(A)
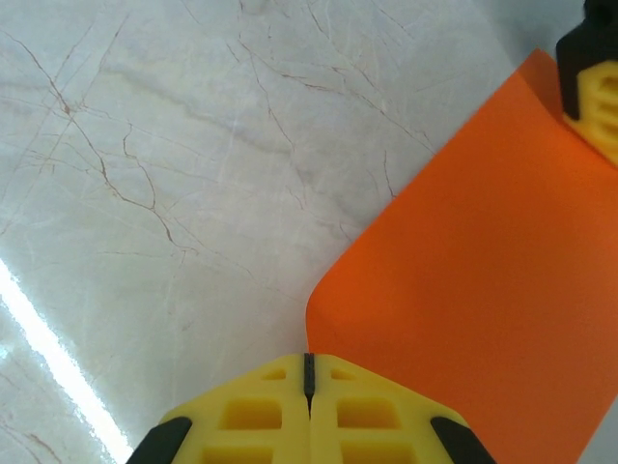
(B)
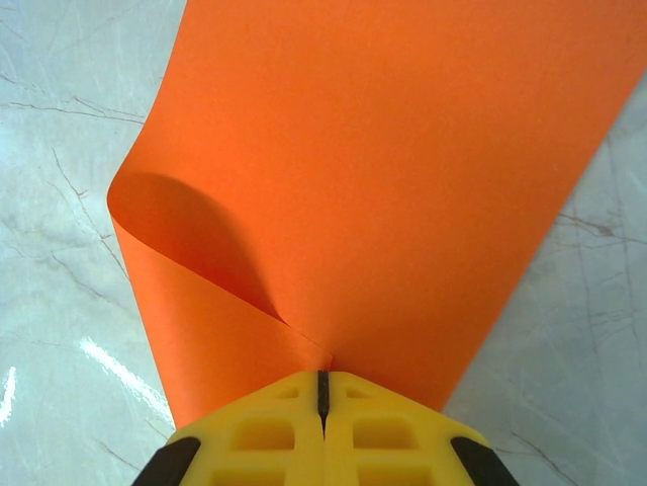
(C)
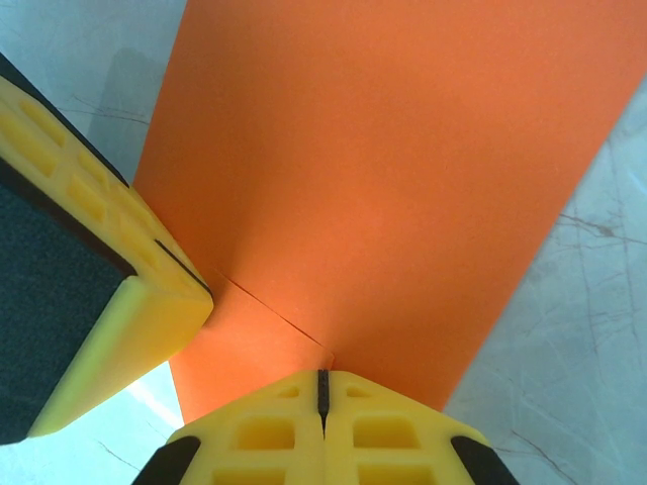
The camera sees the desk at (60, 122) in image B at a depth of 11 cm.
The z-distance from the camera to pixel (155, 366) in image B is 11 cm.
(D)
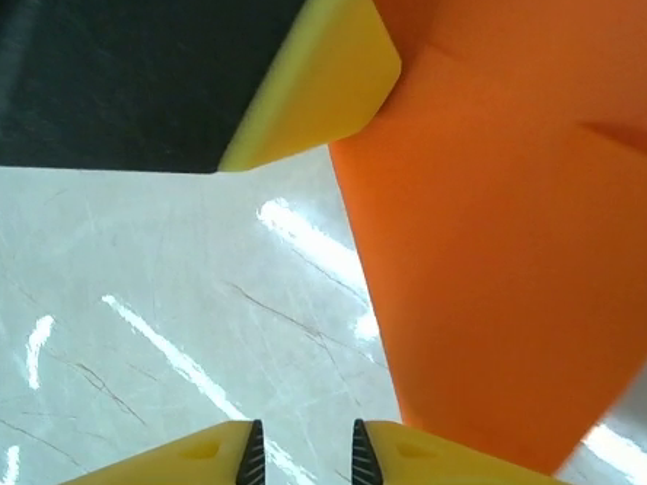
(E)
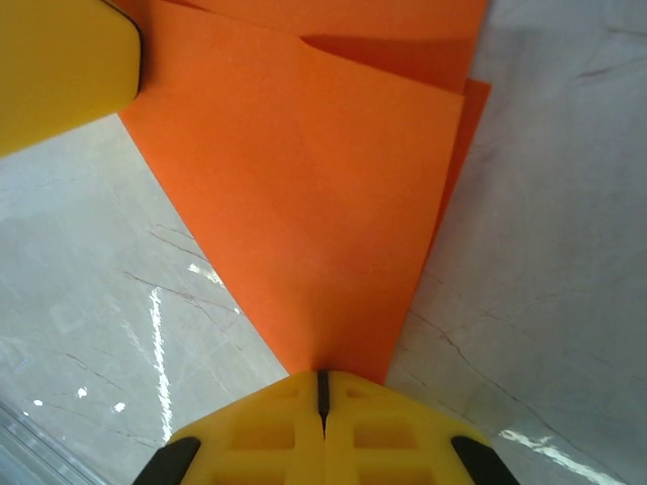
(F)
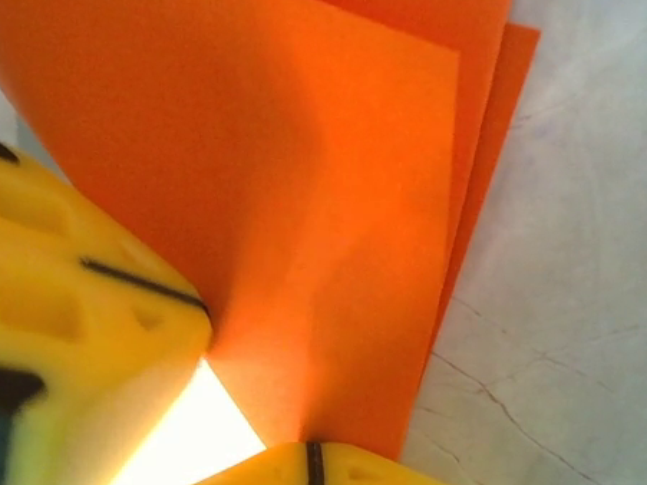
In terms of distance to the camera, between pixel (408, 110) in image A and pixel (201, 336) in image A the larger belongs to pixel (408, 110) in image A.
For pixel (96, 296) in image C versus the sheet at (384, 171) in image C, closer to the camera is pixel (96, 296) in image C.
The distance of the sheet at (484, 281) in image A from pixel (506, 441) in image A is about 6 cm.
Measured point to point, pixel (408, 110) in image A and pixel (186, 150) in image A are 8 cm apart.
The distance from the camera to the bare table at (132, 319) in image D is 17 cm.
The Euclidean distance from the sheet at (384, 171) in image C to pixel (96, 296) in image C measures 6 cm.
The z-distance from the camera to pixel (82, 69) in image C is 11 cm.
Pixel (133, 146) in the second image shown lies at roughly 11 cm from the camera.
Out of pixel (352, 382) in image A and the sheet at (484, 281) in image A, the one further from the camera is the sheet at (484, 281) in image A.
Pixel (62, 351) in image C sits 6 cm from the camera.
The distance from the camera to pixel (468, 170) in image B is 8 cm.
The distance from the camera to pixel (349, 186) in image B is 9 cm.
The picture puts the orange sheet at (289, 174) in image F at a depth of 7 cm.
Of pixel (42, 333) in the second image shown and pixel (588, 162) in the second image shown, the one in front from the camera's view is pixel (588, 162) in the second image shown.
